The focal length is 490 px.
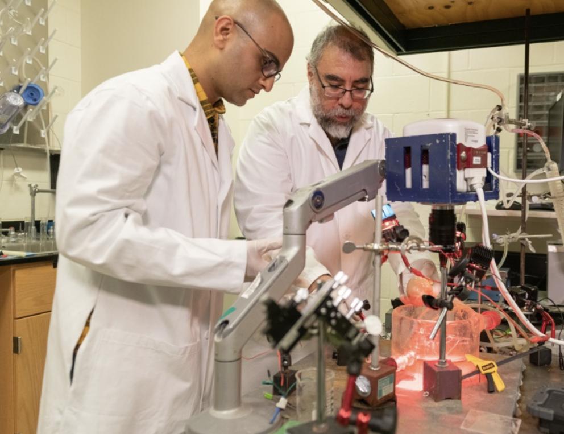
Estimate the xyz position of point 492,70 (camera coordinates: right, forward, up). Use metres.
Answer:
(1.11, 2.61, 0.77)

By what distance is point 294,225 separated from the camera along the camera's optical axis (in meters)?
0.81

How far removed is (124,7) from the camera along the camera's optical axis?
10.0 ft

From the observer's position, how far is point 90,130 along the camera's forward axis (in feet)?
3.01

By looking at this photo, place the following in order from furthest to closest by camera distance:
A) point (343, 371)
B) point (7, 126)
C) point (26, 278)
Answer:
point (7, 126) > point (26, 278) > point (343, 371)

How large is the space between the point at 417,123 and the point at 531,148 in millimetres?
1896

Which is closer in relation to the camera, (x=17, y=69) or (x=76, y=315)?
(x=76, y=315)

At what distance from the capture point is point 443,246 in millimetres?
914

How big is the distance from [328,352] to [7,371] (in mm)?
1800

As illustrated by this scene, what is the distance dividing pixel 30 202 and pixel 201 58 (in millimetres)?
2135

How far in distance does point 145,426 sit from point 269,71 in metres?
0.86

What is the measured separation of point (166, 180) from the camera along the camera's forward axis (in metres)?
1.05

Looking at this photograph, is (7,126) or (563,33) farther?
(7,126)

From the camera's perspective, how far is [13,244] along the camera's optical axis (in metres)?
2.62

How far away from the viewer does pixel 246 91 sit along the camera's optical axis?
1.24m

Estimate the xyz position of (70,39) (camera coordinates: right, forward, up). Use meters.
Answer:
(-1.37, 3.20, 1.15)

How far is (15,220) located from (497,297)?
256 cm

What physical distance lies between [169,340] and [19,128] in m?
2.30

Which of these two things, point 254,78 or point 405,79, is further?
point 405,79

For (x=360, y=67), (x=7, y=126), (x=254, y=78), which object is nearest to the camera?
(x=254, y=78)

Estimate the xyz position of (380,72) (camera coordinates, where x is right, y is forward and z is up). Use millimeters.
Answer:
(558, 2811, 822)

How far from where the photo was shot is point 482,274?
919 millimetres

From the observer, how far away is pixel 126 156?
917mm
